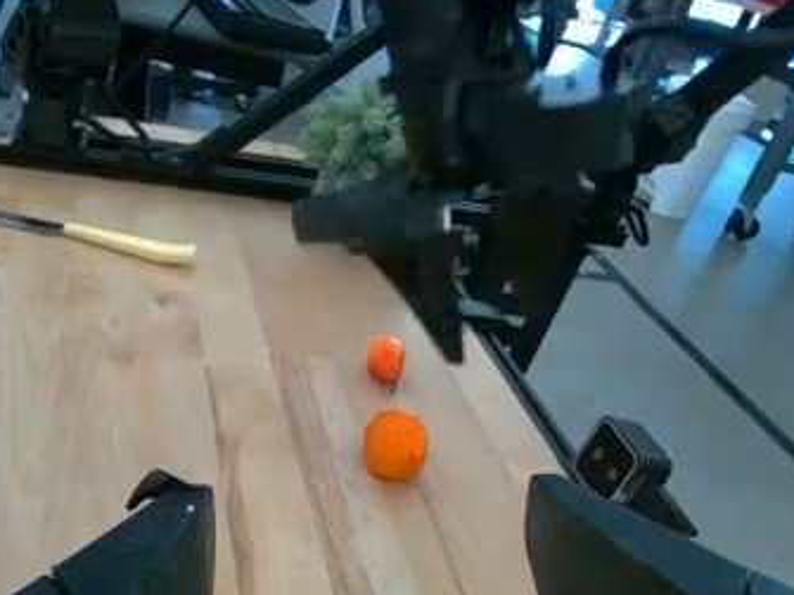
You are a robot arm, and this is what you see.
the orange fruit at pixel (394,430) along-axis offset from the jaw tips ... 31.9 centimetres.
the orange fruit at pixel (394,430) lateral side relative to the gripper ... Right.
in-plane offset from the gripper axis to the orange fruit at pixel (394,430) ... 4.6 centimetres right, 13.5 centimetres down.
